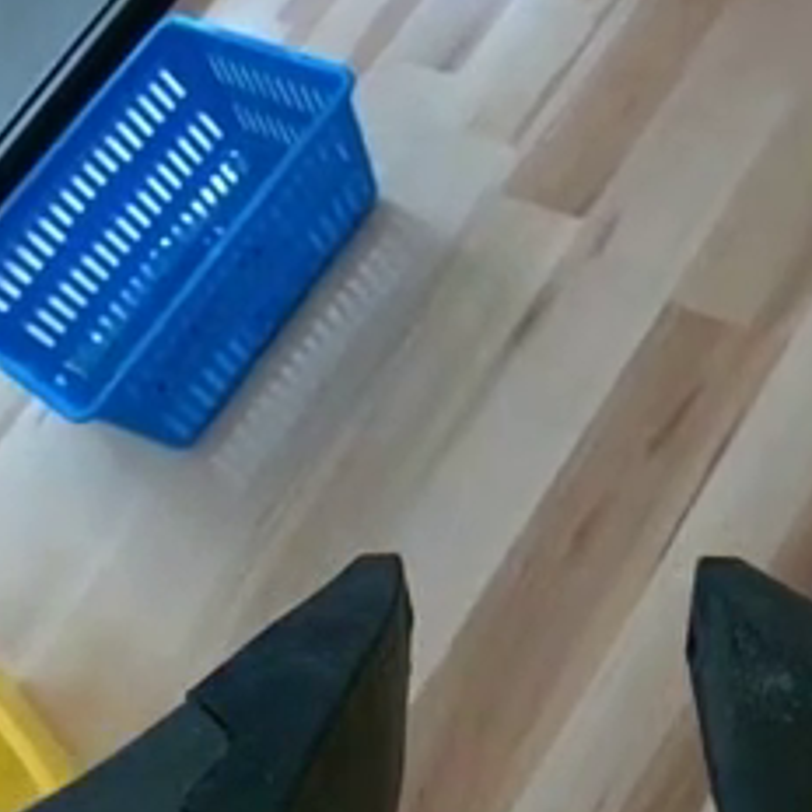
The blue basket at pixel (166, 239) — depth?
about 18.7 in
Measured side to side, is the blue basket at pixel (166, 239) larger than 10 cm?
yes
